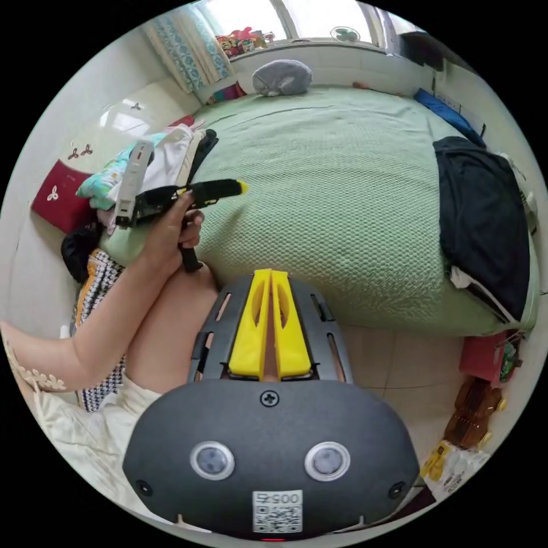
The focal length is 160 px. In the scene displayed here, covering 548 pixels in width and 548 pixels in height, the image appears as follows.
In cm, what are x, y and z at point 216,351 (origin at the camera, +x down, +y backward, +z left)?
(3.3, -6.3, 2.6)

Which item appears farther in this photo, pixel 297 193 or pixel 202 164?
pixel 202 164

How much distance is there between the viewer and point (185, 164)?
1.083ft

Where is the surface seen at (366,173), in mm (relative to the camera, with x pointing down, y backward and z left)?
(-192, -232, -169)

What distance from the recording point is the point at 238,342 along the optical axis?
68mm

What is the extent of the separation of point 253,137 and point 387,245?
1.614 ft

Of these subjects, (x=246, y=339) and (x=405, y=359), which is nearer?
(x=246, y=339)

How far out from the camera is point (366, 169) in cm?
23.5

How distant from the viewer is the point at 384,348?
51.7 centimetres

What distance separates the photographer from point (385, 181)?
0.706 ft

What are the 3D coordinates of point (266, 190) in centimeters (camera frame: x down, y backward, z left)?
(-16.8, -28.4, 1.8)

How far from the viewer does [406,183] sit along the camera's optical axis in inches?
7.94

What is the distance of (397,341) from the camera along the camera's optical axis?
0.507 metres

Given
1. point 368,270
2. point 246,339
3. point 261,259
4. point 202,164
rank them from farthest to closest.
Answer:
point 202,164
point 261,259
point 368,270
point 246,339

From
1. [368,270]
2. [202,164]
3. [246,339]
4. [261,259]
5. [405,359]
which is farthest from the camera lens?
[405,359]

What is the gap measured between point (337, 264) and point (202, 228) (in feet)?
0.870

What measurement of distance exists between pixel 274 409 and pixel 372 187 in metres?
0.313

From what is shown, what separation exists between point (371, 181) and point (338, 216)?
0.355 ft

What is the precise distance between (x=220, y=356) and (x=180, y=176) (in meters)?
0.461

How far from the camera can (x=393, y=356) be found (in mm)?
495

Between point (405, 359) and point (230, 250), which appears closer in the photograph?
point (230, 250)

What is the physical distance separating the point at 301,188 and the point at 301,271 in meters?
0.160

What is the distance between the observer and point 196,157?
1.181 ft
